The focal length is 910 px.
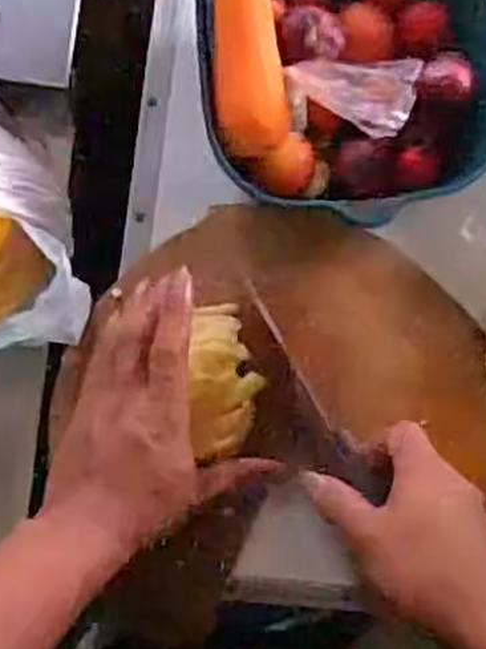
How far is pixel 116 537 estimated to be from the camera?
1.766ft

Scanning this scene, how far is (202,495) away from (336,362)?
0.458ft

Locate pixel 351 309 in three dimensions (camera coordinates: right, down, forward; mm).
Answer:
(77, -10, 647)

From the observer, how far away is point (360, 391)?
643 mm

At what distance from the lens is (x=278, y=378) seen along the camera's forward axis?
64.6cm

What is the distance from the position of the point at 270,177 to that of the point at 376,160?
85mm

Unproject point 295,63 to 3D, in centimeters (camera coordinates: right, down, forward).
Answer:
(3.6, -17.5, 62.7)

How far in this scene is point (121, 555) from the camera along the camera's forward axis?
53.9 cm

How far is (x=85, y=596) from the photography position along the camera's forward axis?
51.3 centimetres

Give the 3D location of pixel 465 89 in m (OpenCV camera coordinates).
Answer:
(0.152, -0.158, 0.622)

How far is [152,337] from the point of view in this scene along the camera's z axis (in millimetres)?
592

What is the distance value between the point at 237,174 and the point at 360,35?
5.31 inches

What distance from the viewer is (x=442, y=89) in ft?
2.03

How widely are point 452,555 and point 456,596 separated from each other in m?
0.03

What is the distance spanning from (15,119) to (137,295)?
0.17 meters

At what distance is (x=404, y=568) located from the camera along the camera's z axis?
48.3 cm

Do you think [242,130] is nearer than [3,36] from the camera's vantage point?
Yes

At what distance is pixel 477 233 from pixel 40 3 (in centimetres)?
35.8

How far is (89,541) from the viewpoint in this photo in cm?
52.3

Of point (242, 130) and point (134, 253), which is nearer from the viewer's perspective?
point (242, 130)
